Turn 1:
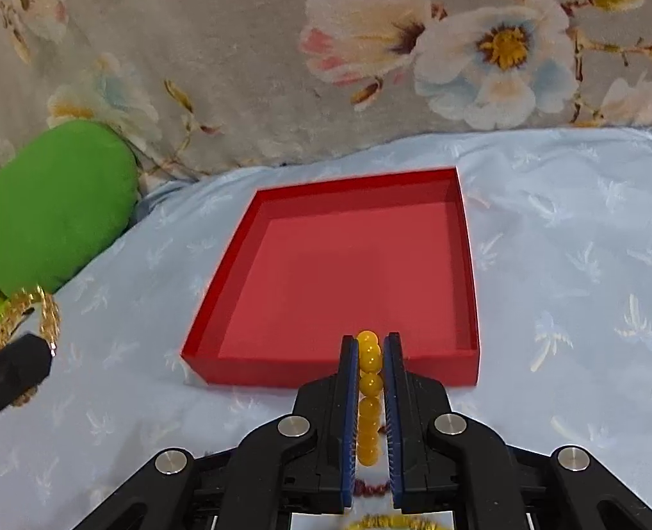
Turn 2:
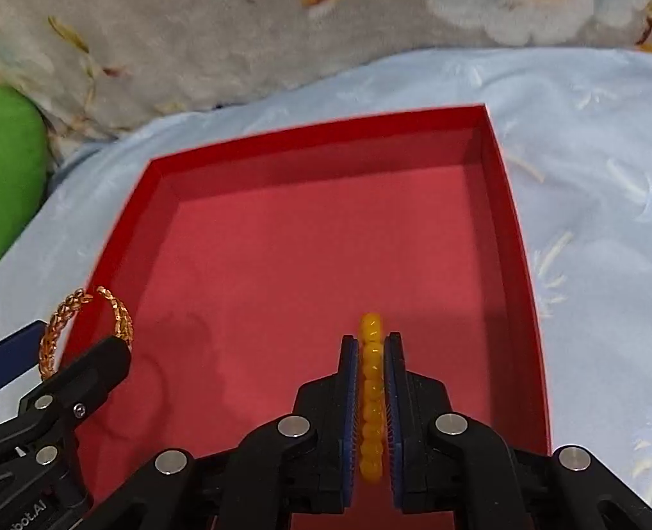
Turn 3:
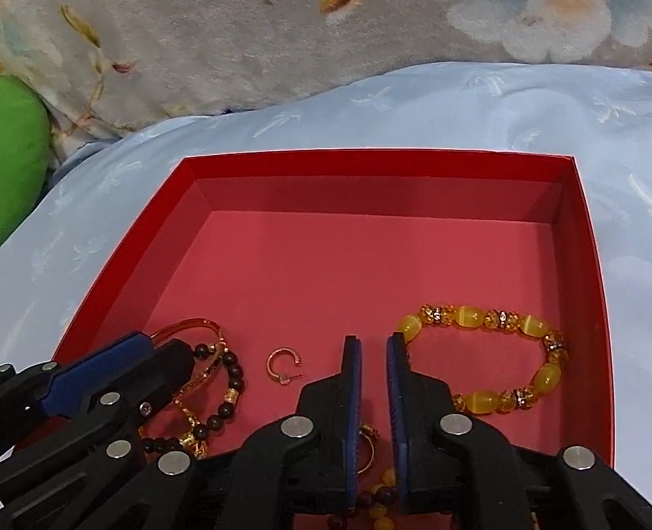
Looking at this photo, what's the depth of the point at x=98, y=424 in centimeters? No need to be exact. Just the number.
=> 9
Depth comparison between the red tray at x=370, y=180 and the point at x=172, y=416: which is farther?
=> red tray at x=370, y=180
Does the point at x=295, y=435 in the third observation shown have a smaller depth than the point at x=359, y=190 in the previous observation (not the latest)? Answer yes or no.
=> yes
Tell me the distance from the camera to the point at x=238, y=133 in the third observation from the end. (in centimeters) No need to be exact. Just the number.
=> 60
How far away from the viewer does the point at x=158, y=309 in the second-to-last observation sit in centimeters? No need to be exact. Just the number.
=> 25
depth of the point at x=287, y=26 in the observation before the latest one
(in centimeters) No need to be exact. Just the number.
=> 32
